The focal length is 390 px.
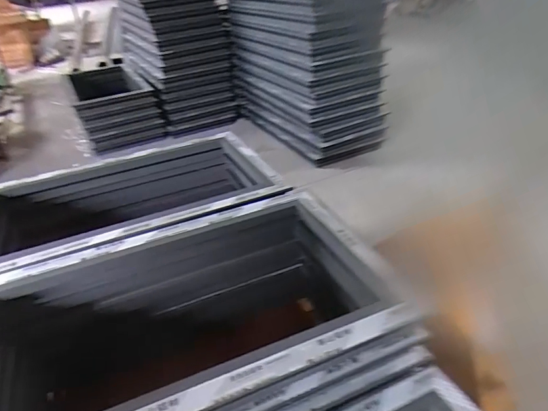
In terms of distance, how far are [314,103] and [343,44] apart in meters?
0.334

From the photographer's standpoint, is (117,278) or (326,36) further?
(326,36)

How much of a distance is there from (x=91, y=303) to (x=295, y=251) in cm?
61.8

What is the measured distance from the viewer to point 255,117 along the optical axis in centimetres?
291.8

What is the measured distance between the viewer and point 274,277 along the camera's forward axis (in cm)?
126.9

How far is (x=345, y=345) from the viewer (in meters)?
0.755

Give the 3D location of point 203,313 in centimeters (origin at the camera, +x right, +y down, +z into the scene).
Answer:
(-21.2, 32.4, 117.1)

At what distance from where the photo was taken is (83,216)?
1509 mm

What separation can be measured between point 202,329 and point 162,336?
0.116m

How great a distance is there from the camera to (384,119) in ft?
8.087

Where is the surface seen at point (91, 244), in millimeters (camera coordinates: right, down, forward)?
(-484, 104, 1013)

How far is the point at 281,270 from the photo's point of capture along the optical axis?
1276 millimetres

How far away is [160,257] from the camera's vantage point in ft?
3.447

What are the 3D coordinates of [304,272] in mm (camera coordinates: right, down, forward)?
(97, 217, 1295)

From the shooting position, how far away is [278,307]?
127.7 centimetres

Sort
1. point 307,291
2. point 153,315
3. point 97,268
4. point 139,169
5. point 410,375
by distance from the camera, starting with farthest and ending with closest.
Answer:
point 139,169 → point 307,291 → point 153,315 → point 97,268 → point 410,375

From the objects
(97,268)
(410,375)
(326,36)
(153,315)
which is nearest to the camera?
(410,375)

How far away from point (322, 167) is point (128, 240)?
1.631 m

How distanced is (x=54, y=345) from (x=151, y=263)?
13.88 inches

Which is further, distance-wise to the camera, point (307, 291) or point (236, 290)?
point (307, 291)

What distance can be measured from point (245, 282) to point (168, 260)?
261mm

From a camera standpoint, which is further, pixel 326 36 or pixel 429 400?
pixel 326 36

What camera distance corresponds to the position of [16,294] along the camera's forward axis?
908 millimetres
